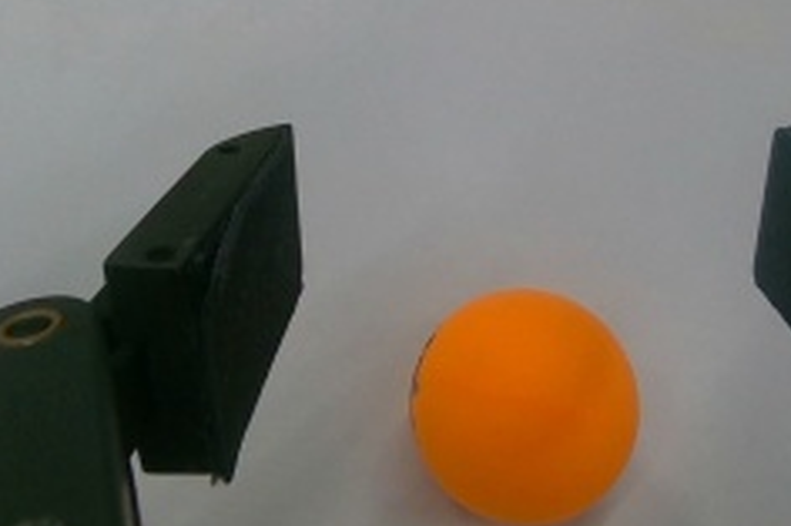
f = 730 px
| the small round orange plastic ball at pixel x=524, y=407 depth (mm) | 116 |
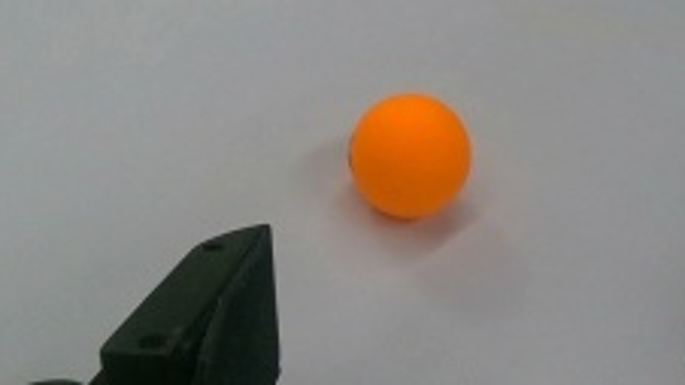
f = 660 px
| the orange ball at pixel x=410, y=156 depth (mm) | 203 |
